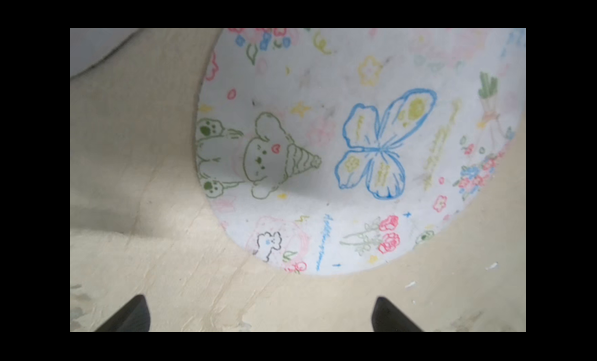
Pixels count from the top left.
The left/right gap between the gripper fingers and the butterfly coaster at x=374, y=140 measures 55 millimetres right.
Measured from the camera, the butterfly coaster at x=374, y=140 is 124 millimetres away.
